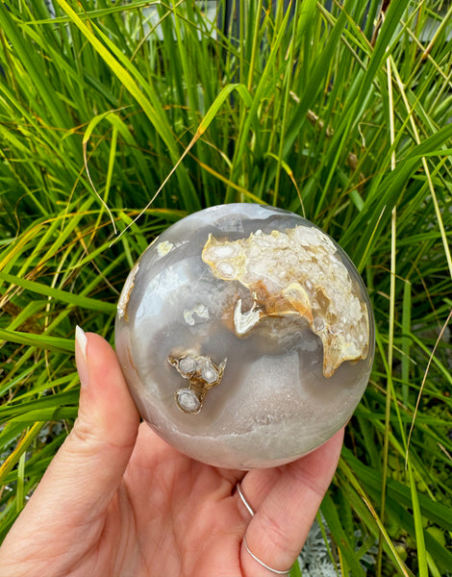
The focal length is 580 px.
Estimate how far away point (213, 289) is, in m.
0.149
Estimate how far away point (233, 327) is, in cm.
14.6
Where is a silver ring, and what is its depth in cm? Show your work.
Location: (263, 563)
Edges: (242, 541), (288, 574)
Apparent span = √((288 − 242)² + (574 − 541)²) = 57 px
True span ≈ 1.8 cm
Depth = focal length × true span ÷ apparent span = 580 × 1.8 ÷ 57 = 18.3 cm
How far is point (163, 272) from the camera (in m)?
0.155
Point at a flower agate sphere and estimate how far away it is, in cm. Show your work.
Location: (244, 337)
Edges: (210, 210), (281, 464)
Apparent span = √((281 − 210)² + (464 − 210)²) = 264 px
True span ≈ 6.8 cm
Depth = focal length × true span ÷ apparent span = 580 × 6.8 ÷ 264 = 14.9 cm
